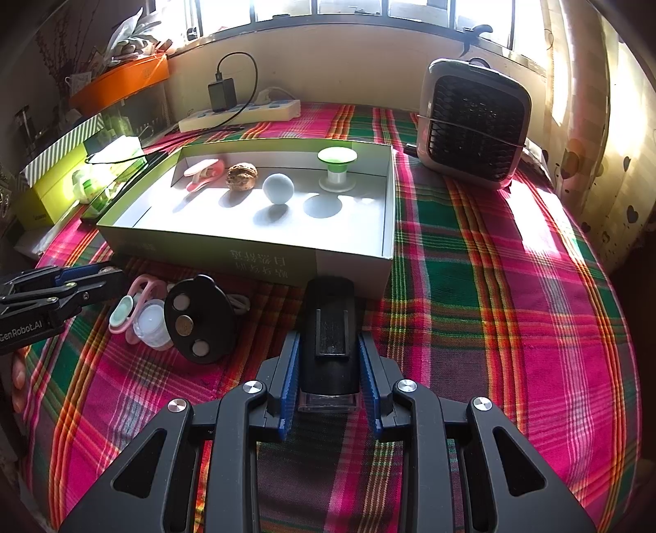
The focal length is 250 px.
[INFO] viewer distance to the pale ball at (x=278, y=188): 189 millimetres
[INFO] the open box at (x=204, y=250) vs the small heater at (x=471, y=122) farther: the small heater
[INFO] farther object (the surface at (x=168, y=342) | the pink clip at (x=203, y=172)): the pink clip at (x=203, y=172)
[INFO] depth at the green-topped spool at (x=336, y=168): 198 millimetres
